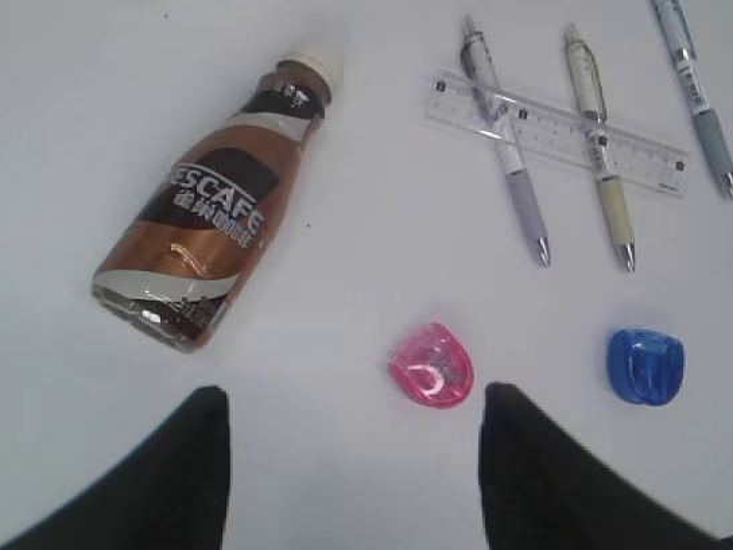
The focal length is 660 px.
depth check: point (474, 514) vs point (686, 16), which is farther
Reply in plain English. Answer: Looking at point (474, 514) and point (686, 16), the one further back is point (686, 16).
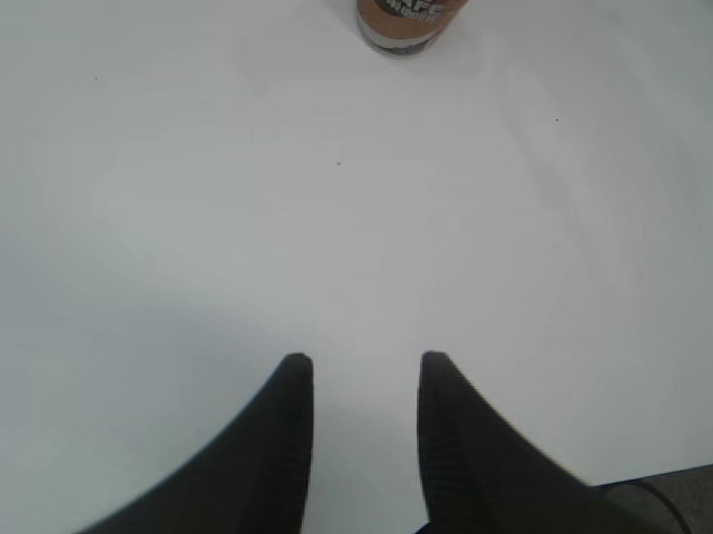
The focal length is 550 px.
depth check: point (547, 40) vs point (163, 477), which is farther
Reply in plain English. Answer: Looking at point (547, 40) and point (163, 477), the one further back is point (547, 40).
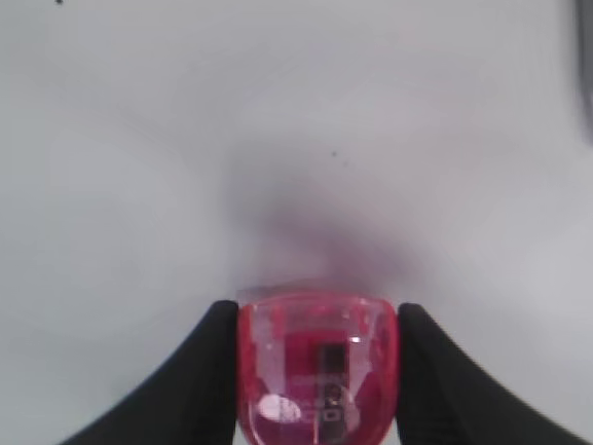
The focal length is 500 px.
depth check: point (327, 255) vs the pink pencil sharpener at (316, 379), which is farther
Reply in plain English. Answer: Looking at point (327, 255) and the pink pencil sharpener at (316, 379), the one further back is point (327, 255).
